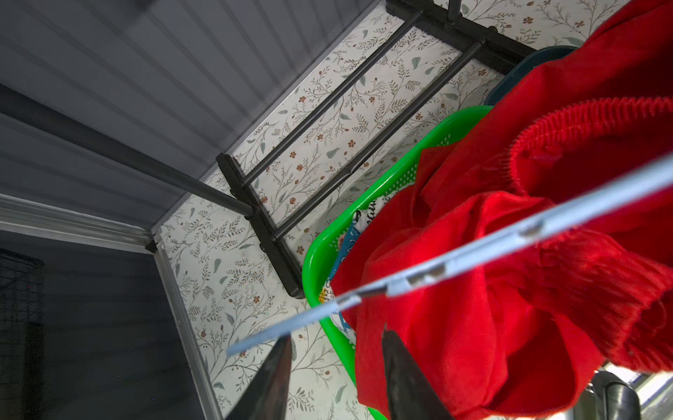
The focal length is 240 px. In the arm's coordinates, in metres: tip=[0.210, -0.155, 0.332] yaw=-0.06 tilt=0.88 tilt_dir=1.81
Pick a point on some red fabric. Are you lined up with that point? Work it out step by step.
Red fabric: at (508, 334)
Spot straight below the gripper: (403, 313)
Error right in the image ~ 0.089 m
Error up in the image ~ -0.006 m
Image right, in the arm's axes = (cos(yaw), sin(yaw)) = (cos(-0.06), sin(-0.06)) = (0.998, -0.060)
Image up, in the arm's axes = (-sin(yaw), cos(yaw)) = (0.060, 0.998)
Move = error right * image right + error up * image up = 0.089 * (0.998, -0.060) + (-0.006) * (0.060, 0.998) = (0.088, -0.011) m
New position = tip + move = (0.210, -0.155) + (0.088, -0.011) = (0.298, -0.166) m
Distance to move = sqrt(0.088**2 + (-0.011)**2) = 0.089 m
Lined up (within 0.02 m)? 0.089 >= 0.02, so no
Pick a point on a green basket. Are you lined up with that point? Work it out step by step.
Green basket: at (459, 123)
Spot straight below the gripper: (403, 313)
Error right in the image ~ 0.111 m
Error up in the image ~ 0.246 m
Image right, in the arm's axes = (cos(yaw), sin(yaw)) = (cos(-0.06), sin(-0.06)) = (0.998, -0.060)
Image up, in the arm's axes = (-sin(yaw), cos(yaw)) = (0.060, 0.998)
Move = error right * image right + error up * image up = 0.111 * (0.998, -0.060) + 0.246 * (0.060, 0.998) = (0.126, 0.239) m
New position = tip + move = (0.210, -0.155) + (0.126, 0.239) = (0.336, 0.084) m
Distance to move = sqrt(0.126**2 + 0.239**2) = 0.270 m
Lined up (within 0.02 m)? 0.270 >= 0.02, so no
